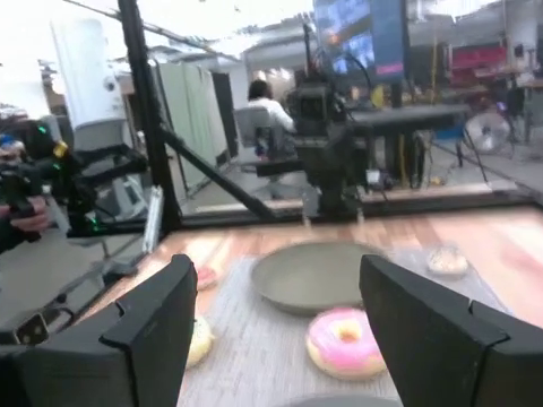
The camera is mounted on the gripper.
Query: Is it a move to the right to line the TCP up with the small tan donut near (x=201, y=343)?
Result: No.
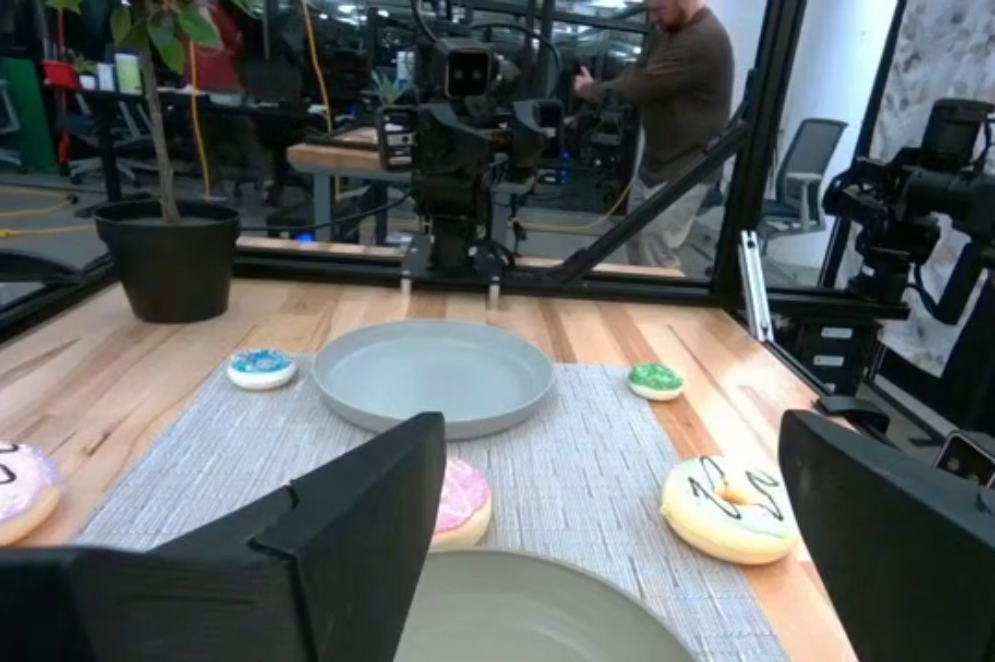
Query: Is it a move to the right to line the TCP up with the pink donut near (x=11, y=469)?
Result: No.
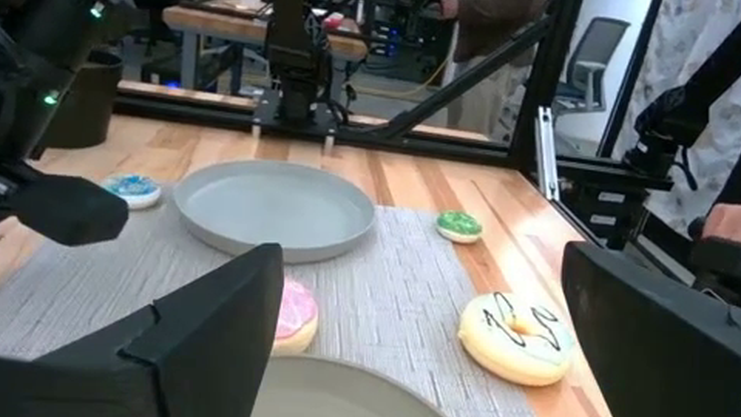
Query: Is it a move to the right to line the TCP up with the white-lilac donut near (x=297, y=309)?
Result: No.
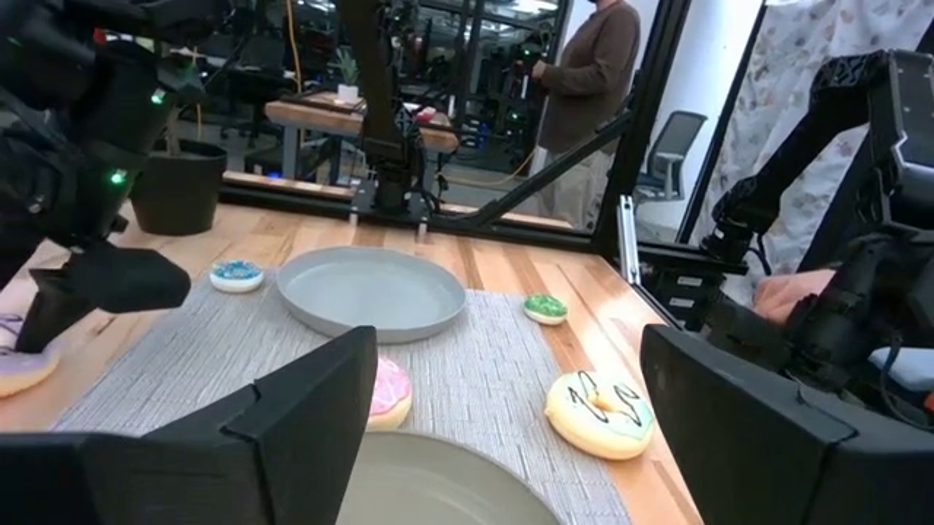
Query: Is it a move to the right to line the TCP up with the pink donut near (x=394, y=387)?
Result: No.
